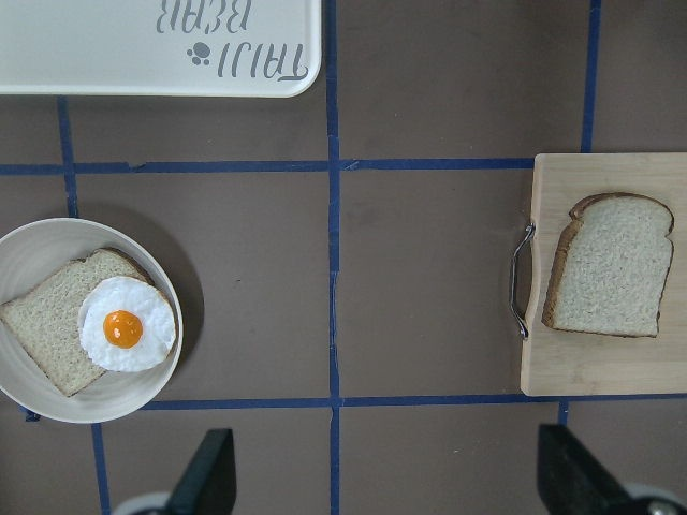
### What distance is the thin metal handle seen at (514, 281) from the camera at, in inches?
approximately 19.4 in

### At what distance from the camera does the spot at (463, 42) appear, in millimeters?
approximately 449 mm

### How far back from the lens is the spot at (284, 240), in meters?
approximately 0.479 m

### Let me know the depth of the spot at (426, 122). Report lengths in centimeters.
approximately 46.1 cm

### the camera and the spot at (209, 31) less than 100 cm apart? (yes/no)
yes

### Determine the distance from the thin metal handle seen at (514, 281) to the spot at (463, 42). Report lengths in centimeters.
approximately 23.0 cm

